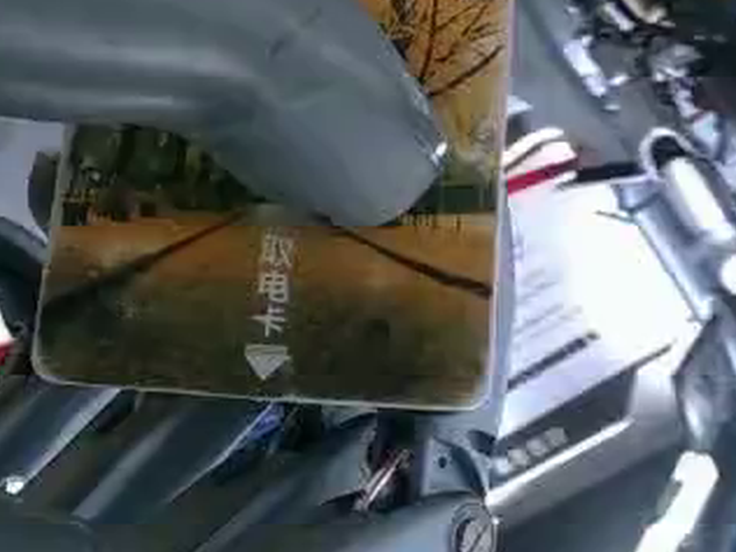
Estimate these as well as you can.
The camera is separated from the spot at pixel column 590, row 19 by 6.9 feet.
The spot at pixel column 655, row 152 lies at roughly 6.7 feet from the camera.
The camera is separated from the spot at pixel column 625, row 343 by 26.0 feet.
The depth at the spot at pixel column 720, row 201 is 6.5 feet.
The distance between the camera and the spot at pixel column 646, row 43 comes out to 6.8 feet.
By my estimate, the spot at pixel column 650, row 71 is 6.7 feet from the camera.
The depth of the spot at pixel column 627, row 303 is 25.8 feet.
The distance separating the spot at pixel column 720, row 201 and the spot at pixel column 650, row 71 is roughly 1.0 feet.
